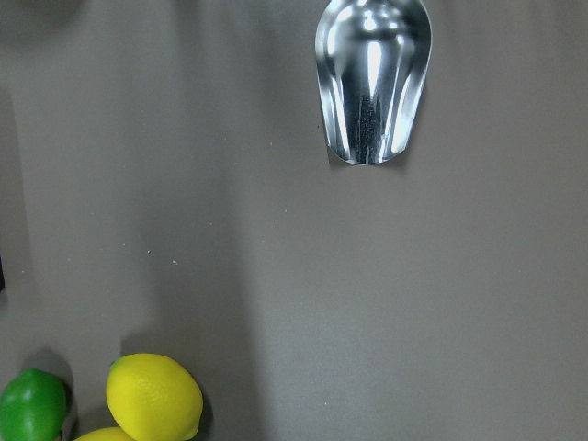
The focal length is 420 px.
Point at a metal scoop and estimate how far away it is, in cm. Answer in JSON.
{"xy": [372, 45], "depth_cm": 36.5}
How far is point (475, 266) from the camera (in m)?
0.390
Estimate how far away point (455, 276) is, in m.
0.391
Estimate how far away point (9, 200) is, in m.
0.408
